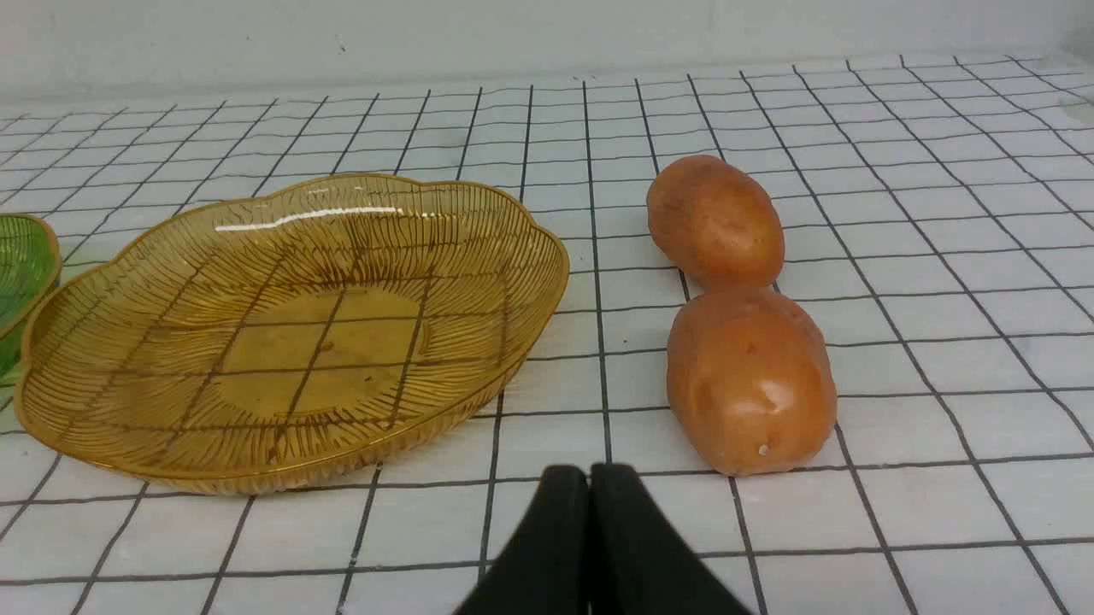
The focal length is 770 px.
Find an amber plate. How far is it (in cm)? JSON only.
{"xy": [305, 325], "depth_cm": 42.1}
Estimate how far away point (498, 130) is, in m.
0.643
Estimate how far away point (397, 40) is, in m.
0.730
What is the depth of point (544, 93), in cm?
70.8
